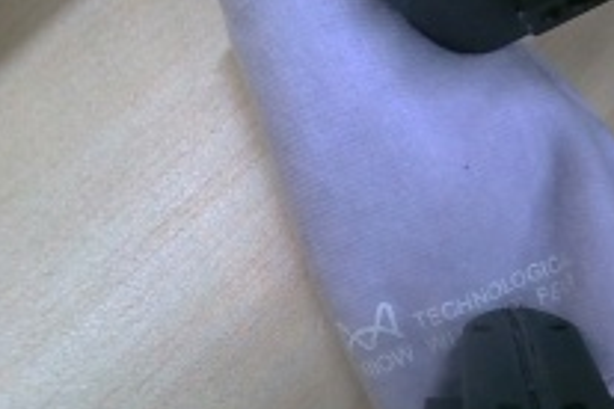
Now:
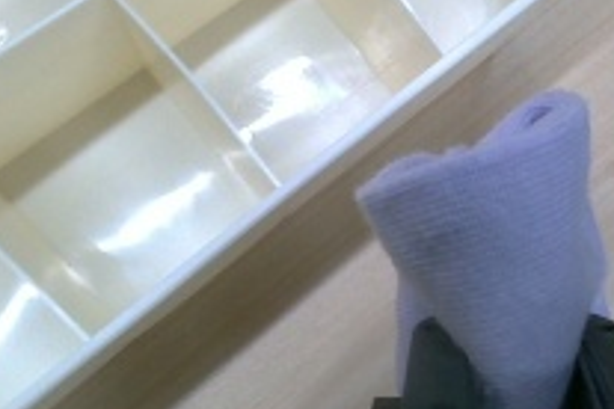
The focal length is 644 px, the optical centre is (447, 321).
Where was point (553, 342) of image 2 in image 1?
moved
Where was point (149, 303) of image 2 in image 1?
out of view
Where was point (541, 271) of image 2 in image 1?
moved
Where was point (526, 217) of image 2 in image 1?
moved
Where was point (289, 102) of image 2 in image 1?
out of view
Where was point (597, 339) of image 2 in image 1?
on the gripper
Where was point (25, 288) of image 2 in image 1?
out of view
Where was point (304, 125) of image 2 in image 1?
out of view
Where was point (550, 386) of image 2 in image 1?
moved
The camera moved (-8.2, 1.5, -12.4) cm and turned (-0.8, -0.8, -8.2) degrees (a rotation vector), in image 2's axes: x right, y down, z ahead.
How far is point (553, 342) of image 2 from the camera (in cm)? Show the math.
In image 1: it moved, so can't triangulate
Estimated depth ≈ 8.8 cm
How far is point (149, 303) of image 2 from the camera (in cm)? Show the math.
In image 1: out of view, so can't triangulate
Estimated depth ≈ 12.4 cm
